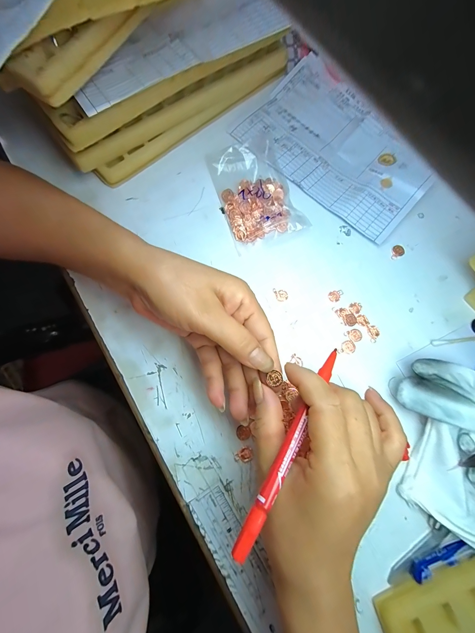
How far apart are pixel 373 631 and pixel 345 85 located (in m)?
0.51

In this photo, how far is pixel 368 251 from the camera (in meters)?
0.27

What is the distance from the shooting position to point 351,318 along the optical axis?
248 mm

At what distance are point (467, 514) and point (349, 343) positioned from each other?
0.484ft

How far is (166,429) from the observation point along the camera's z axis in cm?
22.0

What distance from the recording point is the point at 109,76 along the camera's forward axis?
21.7 centimetres

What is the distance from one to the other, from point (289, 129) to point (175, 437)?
341mm

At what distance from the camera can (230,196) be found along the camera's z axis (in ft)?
0.87

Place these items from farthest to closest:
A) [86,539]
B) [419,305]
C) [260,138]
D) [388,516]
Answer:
[260,138] > [419,305] > [388,516] > [86,539]

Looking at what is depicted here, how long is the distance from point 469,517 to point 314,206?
0.955 ft

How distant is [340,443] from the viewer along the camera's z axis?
5.46 inches

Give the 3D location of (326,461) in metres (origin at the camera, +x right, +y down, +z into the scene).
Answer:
(0.046, 0.076, 0.136)

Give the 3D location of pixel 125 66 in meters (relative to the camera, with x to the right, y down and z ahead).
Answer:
(-0.095, -0.213, 0.222)

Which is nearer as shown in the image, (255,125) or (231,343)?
(231,343)

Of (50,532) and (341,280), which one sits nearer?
(50,532)

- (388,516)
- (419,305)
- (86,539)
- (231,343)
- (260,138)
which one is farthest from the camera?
(260,138)

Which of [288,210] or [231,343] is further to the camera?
[288,210]

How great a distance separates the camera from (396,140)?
28.9 cm

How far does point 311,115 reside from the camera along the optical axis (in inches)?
11.85

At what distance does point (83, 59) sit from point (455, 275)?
1.223ft

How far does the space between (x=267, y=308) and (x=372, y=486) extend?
0.498 ft

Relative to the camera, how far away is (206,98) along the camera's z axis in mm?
266

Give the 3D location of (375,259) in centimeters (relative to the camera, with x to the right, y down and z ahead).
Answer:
(14.1, -5.8, 26.7)
